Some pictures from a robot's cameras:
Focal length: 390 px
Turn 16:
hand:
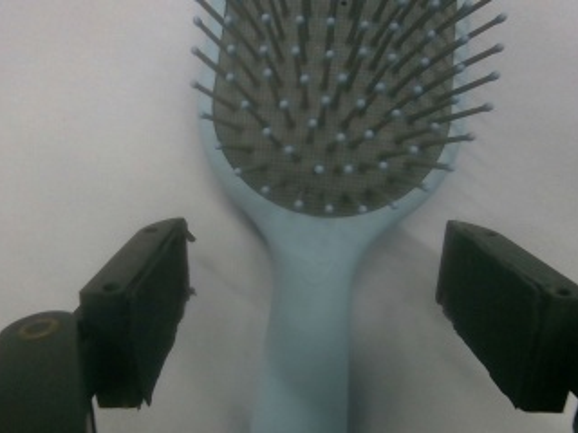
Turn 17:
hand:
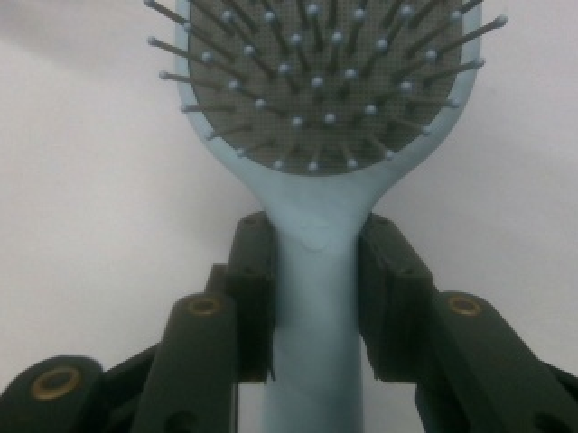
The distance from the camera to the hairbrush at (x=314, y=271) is 8.5 centimeters.
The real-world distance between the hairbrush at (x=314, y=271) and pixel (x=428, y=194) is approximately 8.5 centimeters.
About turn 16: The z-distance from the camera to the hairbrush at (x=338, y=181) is 8.9 centimeters.
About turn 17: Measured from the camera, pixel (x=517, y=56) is 16.6 centimeters away.
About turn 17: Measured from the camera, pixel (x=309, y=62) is 8.1 centimeters away.
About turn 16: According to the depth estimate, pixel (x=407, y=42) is 8.7 centimeters from the camera.
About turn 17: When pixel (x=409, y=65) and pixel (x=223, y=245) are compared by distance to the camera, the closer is pixel (x=409, y=65).
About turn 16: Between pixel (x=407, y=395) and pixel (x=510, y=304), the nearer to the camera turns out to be pixel (x=510, y=304).
